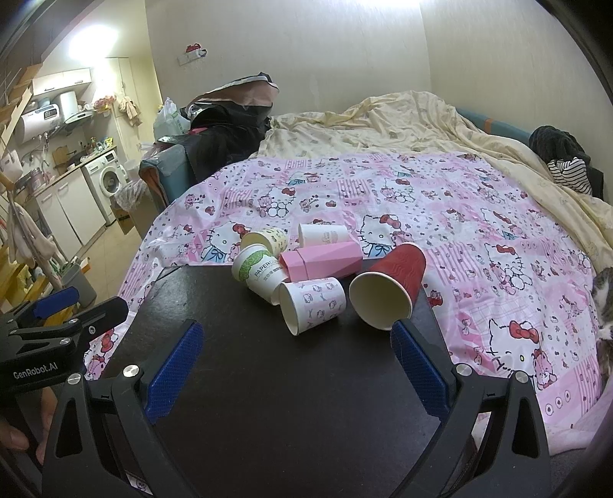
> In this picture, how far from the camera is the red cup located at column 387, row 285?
Depth: 27 centimeters.
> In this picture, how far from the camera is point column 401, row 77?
Depth: 124 centimeters.
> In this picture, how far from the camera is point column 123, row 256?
Depth: 154 centimeters.
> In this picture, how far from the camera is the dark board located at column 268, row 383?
Depth: 25 centimeters.
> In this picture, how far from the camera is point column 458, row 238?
Depth: 39 centimeters.
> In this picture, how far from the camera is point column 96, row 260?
Depth: 159 centimeters.
